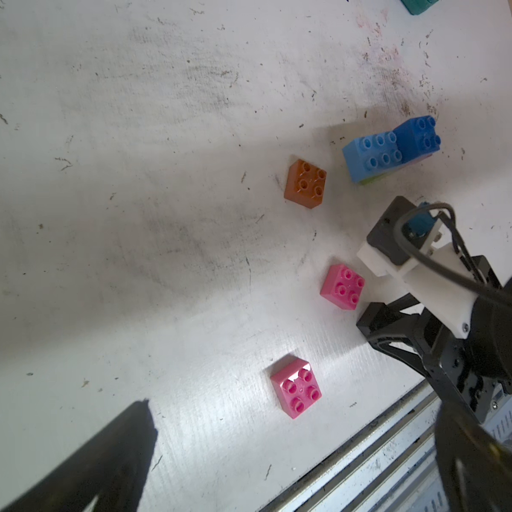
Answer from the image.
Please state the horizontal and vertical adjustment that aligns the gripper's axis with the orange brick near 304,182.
Go 1.1 cm right and 2.6 cm up.
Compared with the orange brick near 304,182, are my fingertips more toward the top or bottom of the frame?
The fingertips are closer to the bottom edge than the orange brick near 304,182.
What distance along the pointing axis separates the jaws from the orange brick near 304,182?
Around 19.7 cm to go.
